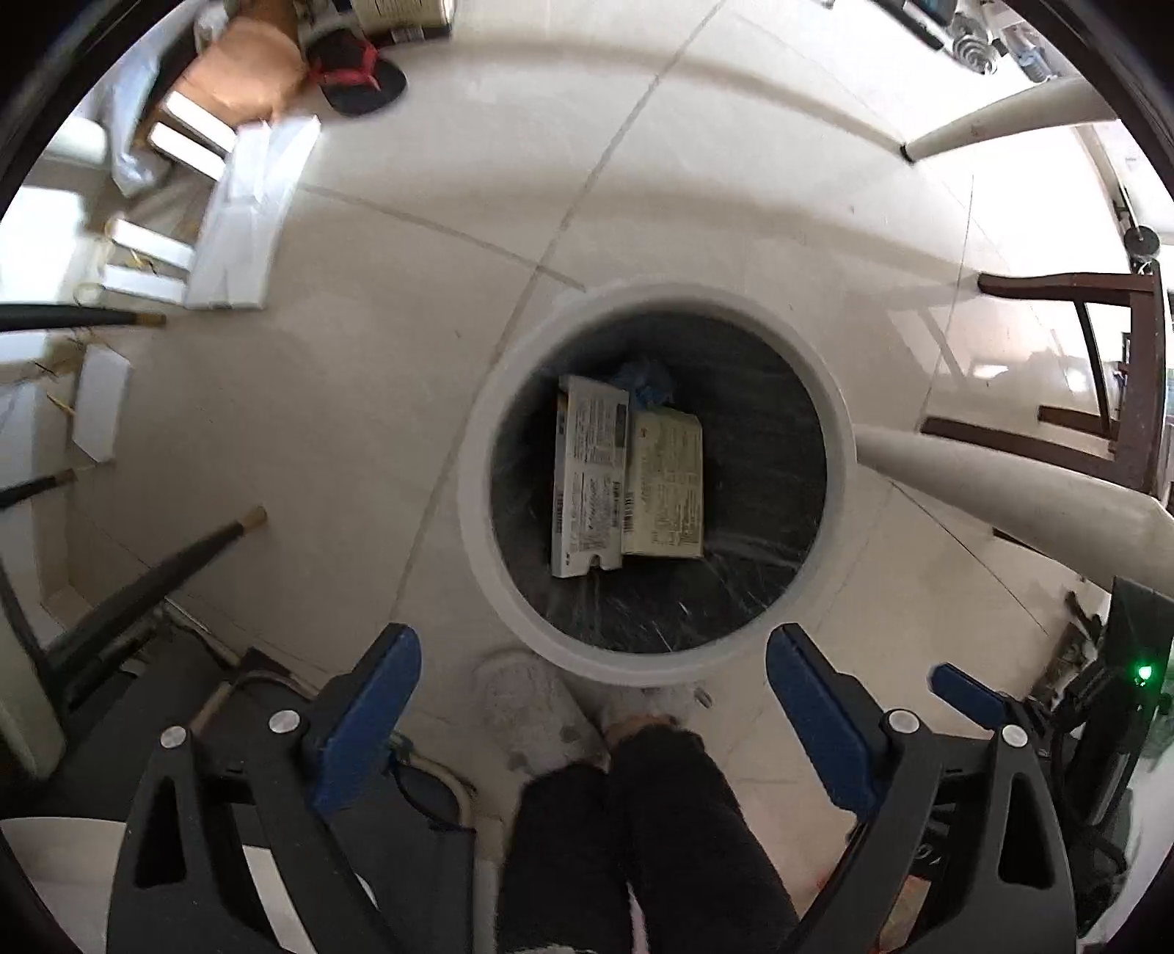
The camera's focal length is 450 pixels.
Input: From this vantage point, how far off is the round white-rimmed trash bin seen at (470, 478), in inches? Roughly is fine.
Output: about 9 inches
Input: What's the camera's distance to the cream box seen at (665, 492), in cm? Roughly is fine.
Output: about 39 centimeters
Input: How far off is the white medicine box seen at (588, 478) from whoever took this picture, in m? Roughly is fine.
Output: about 0.34 meters
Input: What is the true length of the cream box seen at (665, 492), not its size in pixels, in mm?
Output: about 130 millimeters
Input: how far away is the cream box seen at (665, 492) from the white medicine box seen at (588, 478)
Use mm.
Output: about 82 millimeters
